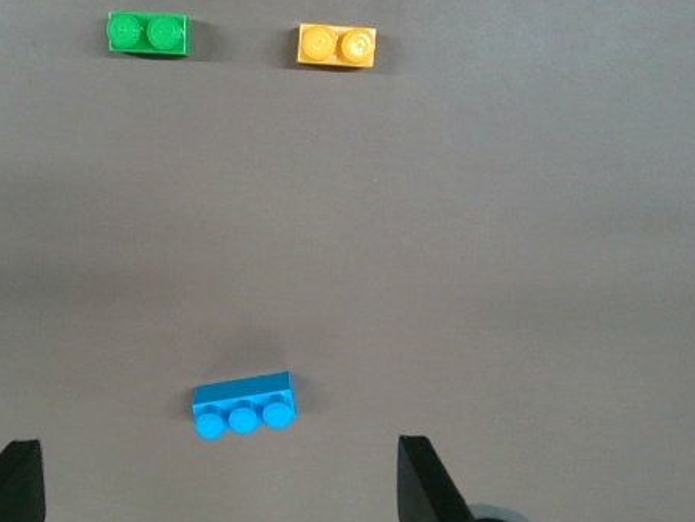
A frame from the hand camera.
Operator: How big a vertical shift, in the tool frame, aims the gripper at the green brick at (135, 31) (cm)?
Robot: 18.5 cm up
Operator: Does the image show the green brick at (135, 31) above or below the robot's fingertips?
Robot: above
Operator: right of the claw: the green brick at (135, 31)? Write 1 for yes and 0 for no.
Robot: 0
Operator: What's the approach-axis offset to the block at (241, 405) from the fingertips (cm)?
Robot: ~38.1 cm
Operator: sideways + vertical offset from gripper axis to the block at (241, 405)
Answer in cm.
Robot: 0.9 cm left and 14.1 cm down
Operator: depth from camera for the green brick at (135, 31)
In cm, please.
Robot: ~46.8 cm
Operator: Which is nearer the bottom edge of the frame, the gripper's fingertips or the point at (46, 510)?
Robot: the point at (46, 510)
